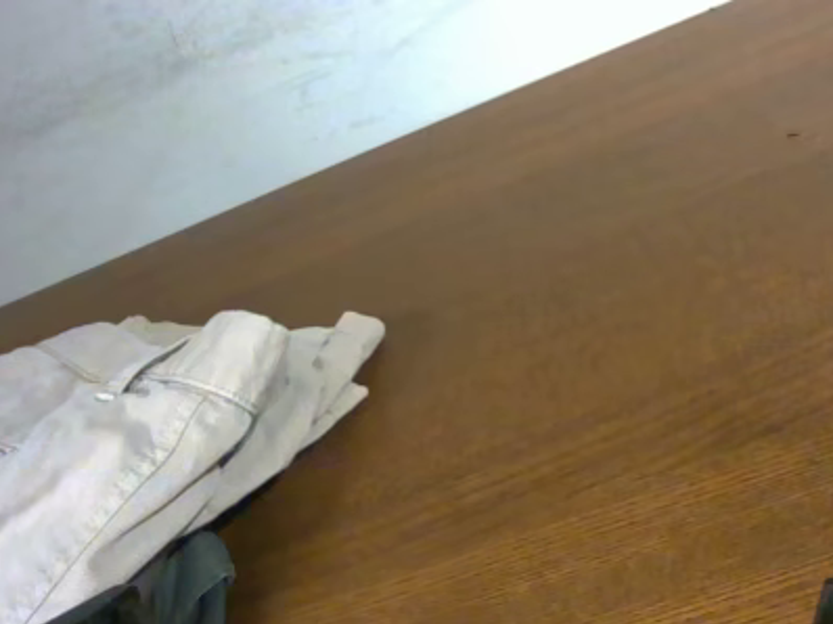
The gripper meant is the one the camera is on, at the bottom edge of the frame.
What's the along-axis gap between the gripper tips and the beige shorts at (47, 482), in centimetres?
About 13.2 centimetres, forward only.

What's the along-axis gap between the gripper tips and the gray garment at (191, 608), in centimetres?
About 12.7 centimetres, forward only.

is the gripper right of the beige shorts at (47, 482)
yes

Looking at the image, is the gray garment at (191, 608) situated on the gripper's left or right?
Left, I think.

